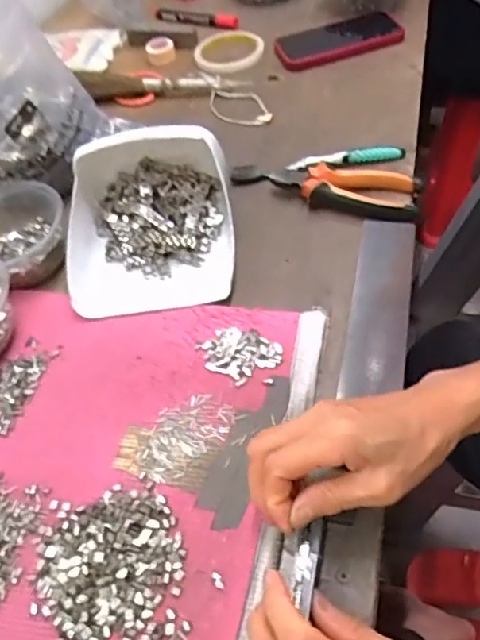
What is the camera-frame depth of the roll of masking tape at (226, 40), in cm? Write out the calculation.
Edges: (194, 60), (264, 43)
Physical size across the line of sight ≈ 10.2 cm
Apparent size = √((264 − 194)² + (60 − 43)²) = 72 px
Focal length ≈ 560 px
Depth = focal length × physical size / apparent size = 560 × 10.2 / 72 = 79.3 cm
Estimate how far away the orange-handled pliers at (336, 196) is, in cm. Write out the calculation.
Edges: (231, 180), (416, 199)
Physical size across the line of sight ≈ 19.1 cm
Apparent size = √((416 − 231)² + (199 − 180)²) = 186 px
Depth = focal length × physical size / apparent size = 560 × 19.1 / 186 = 57.5 cm
